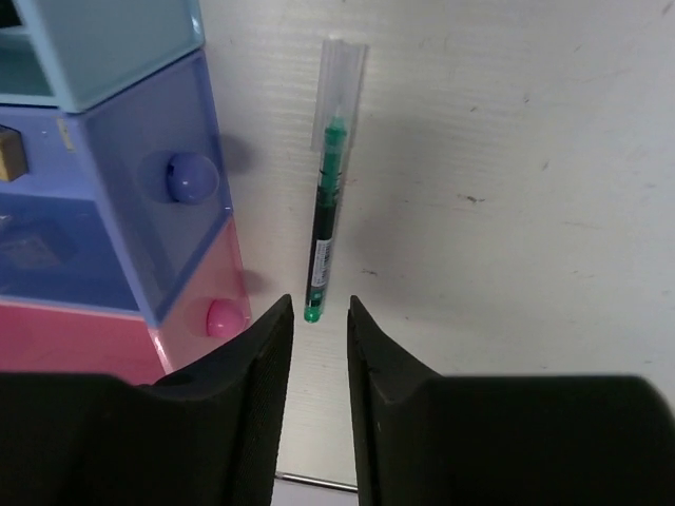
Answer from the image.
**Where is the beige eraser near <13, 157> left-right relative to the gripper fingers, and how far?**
14.3 centimeters left

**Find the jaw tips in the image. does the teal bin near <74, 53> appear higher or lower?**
higher

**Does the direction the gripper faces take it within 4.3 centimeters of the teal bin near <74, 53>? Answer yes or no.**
no

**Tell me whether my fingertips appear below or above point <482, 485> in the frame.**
above

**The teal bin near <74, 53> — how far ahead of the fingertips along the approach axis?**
approx. 1.4 centimeters

